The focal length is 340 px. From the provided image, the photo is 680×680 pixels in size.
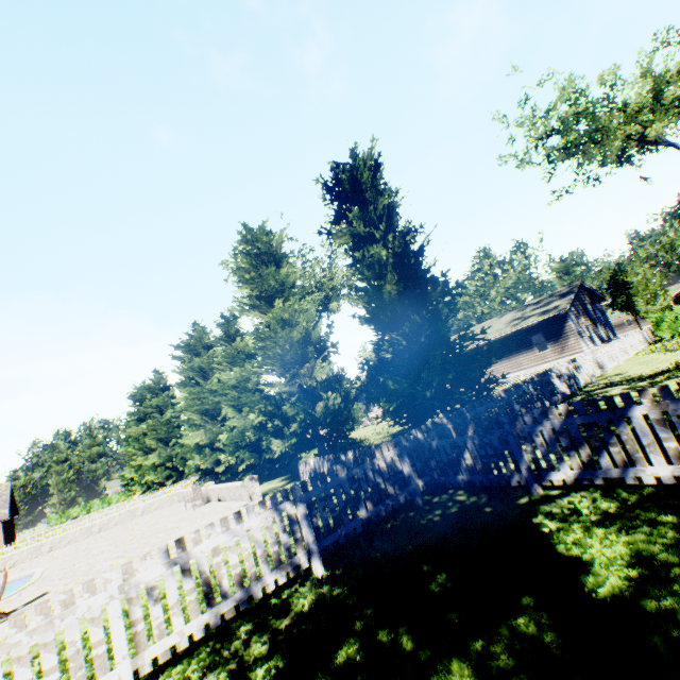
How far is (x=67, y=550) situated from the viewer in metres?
19.0

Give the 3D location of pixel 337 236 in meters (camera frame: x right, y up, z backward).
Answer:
(-0.10, 4.03, -13.22)

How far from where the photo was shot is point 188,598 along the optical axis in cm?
446

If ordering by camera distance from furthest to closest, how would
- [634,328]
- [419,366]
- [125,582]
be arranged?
[634,328] → [419,366] → [125,582]

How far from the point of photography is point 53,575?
13070 millimetres

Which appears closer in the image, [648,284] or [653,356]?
[653,356]

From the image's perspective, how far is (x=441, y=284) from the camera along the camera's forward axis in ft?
39.7

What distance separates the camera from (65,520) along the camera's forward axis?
73.7 metres

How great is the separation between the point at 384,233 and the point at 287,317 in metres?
6.69

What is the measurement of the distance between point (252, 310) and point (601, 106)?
23.4 meters

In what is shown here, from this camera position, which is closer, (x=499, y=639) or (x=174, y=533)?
(x=499, y=639)

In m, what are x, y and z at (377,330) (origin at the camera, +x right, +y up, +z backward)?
(1.53, 0.37, -13.80)

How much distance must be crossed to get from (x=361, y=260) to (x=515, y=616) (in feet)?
34.4

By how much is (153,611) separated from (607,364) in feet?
68.5

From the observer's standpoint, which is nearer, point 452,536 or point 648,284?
point 452,536

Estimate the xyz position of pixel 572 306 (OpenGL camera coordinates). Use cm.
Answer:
(1871, 270, -2741)

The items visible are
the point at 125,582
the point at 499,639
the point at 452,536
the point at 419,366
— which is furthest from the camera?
the point at 419,366

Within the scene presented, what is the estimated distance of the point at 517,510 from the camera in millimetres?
5449

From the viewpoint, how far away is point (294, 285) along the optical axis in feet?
60.7

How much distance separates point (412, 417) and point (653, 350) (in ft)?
57.2

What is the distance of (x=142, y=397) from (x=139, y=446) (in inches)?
216

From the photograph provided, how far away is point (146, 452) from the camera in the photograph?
38.7 m

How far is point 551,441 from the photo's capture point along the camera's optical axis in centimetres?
554
